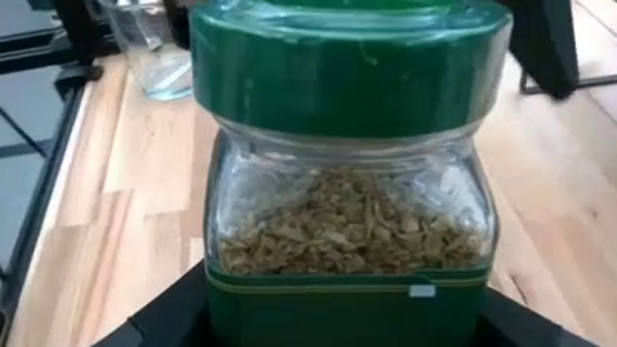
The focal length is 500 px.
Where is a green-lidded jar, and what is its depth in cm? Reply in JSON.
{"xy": [347, 69], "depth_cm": 5.7}
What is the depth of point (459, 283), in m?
0.07
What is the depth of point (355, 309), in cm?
7.0
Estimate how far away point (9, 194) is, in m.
1.71
